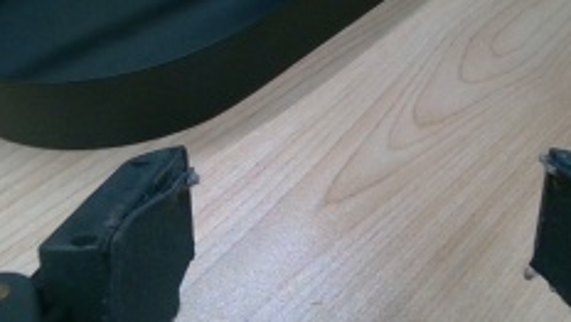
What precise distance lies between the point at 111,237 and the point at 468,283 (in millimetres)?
107

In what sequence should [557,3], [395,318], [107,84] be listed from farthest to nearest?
[557,3] → [107,84] → [395,318]

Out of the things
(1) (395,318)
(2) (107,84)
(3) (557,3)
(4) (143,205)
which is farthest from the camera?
(3) (557,3)

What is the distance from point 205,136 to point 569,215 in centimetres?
12.8

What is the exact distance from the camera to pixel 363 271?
0.496 ft

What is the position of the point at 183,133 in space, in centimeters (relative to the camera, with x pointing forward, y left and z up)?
(19.0, 3.6, 1.0)

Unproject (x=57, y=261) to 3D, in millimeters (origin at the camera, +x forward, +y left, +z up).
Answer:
(70, 29, -13)

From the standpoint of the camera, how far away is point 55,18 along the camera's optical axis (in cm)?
23.7

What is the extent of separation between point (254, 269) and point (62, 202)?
6.8cm

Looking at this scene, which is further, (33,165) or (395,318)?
(33,165)

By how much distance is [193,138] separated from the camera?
0.618ft

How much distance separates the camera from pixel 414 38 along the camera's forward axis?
0.707ft

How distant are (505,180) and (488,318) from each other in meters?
0.048

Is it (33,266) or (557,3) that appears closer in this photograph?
(33,266)

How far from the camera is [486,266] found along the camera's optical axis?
0.149m

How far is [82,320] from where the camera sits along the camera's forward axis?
0.072 meters

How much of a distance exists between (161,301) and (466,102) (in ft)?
0.462

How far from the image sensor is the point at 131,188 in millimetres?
85

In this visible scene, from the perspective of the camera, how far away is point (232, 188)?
0.174 m

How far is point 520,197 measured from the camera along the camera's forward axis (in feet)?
0.533

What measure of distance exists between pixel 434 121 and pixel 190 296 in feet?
0.328

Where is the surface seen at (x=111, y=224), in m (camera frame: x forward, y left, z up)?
(0.075, 0.024, -0.009)
